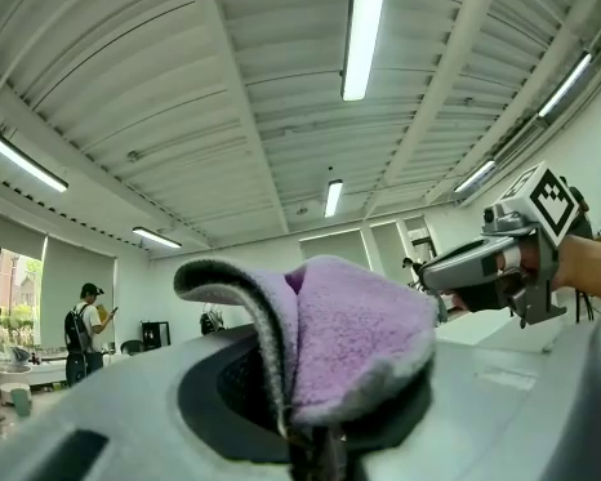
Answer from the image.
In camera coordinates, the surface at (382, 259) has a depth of 4.6 metres.
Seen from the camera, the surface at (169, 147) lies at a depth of 1.7 metres.
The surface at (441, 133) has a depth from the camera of 2.3 metres.
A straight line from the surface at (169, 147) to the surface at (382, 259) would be 4.7 metres long.
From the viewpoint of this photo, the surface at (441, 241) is 4.4 metres away.
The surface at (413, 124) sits 2.0 metres from the camera.
